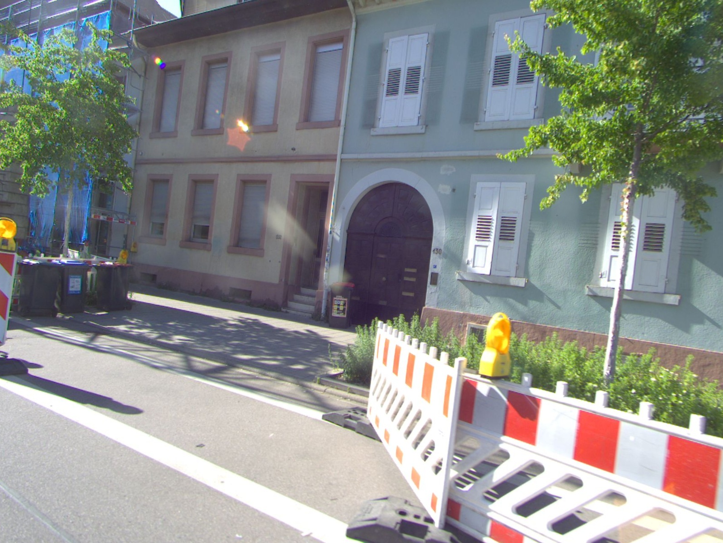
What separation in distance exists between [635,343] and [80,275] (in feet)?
37.0

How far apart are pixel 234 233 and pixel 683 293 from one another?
11.6 m

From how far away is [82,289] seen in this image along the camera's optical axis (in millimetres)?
9856

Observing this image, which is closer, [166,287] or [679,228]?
[679,228]

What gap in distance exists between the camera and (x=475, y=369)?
5384mm

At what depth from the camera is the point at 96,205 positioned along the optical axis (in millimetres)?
17912

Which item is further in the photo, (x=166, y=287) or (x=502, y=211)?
(x=166, y=287)

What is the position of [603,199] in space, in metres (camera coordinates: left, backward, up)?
(-4.81, -8.64, 1.37)

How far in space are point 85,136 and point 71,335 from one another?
4.97 meters

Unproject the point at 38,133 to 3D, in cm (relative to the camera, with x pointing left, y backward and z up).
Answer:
(747, -1087, 307)

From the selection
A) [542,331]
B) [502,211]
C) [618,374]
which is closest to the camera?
[618,374]

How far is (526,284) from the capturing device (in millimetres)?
9272

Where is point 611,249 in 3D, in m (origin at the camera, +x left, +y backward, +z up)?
(-4.91, -8.49, 0.42)

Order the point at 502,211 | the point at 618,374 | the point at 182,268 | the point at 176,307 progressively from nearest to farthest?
the point at 618,374, the point at 502,211, the point at 176,307, the point at 182,268

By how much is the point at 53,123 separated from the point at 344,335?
9.10 meters

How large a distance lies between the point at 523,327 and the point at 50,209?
53.0ft

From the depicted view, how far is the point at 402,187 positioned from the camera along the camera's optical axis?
11213mm

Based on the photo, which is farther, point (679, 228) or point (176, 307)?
point (176, 307)

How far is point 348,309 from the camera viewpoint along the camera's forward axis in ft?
35.7

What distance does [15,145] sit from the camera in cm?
1299

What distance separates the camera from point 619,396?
4616 millimetres

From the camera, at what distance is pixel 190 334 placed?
8.83 m

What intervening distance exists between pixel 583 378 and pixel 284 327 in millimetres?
6898
